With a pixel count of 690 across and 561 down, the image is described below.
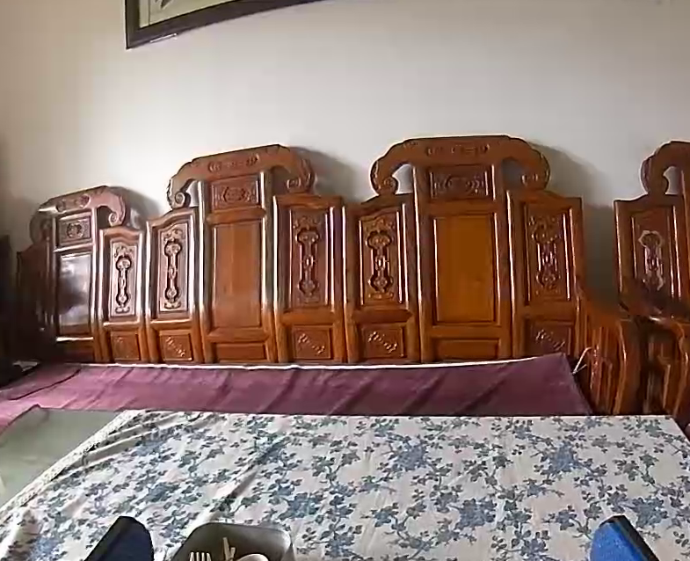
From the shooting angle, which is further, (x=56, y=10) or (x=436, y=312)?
(x=56, y=10)

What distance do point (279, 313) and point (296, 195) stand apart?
0.368 meters

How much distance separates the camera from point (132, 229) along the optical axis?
183.8cm

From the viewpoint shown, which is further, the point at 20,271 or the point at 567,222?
the point at 20,271

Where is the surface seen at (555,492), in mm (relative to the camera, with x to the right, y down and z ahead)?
(281, 275, 640)

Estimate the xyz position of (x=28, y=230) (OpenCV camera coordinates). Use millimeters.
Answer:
(-1337, -261, 2022)

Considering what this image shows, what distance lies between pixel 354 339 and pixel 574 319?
645 millimetres

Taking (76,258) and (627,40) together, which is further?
(76,258)

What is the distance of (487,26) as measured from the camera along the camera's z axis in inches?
58.44

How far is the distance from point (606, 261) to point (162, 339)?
1457mm

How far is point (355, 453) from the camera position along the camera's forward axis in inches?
31.90

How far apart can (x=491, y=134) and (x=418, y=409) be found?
33.65 inches

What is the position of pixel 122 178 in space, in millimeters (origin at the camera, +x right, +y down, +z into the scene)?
(-816, -401, 1869)

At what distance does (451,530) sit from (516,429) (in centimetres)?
29.5

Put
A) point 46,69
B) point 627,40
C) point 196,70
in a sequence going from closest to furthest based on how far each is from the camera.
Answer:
1. point 627,40
2. point 196,70
3. point 46,69

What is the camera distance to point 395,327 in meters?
1.568

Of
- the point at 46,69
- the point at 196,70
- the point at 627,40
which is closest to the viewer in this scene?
the point at 627,40

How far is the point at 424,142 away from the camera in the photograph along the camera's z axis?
155.9 cm

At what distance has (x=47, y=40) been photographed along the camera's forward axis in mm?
1867

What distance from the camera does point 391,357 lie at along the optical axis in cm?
156.8

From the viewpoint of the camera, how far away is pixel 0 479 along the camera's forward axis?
0.787 m

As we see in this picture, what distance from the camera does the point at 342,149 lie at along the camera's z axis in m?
1.661

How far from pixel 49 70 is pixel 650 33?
217.9 cm
